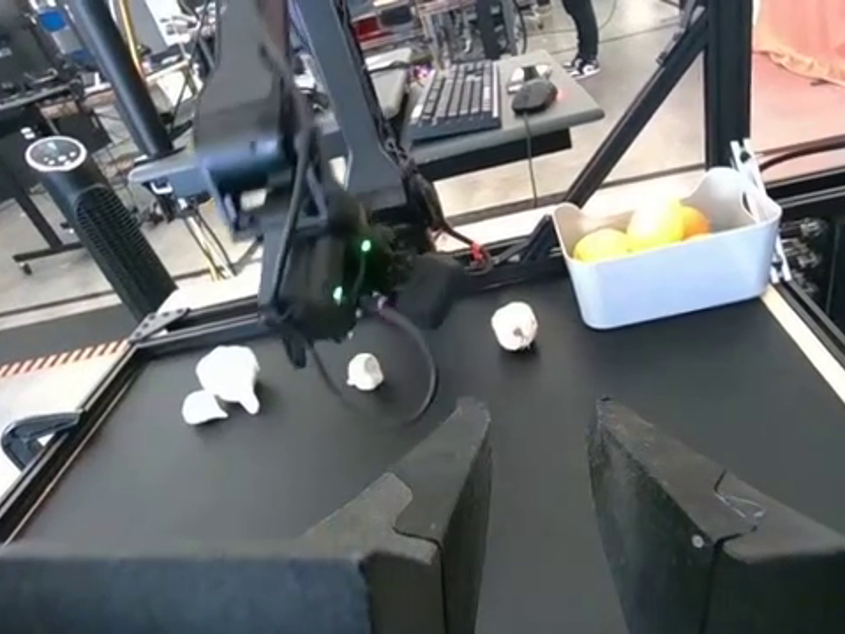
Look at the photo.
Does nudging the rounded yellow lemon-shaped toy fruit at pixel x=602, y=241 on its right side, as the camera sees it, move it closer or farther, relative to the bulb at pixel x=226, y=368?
closer

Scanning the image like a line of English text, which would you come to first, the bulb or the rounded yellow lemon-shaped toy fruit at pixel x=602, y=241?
the bulb

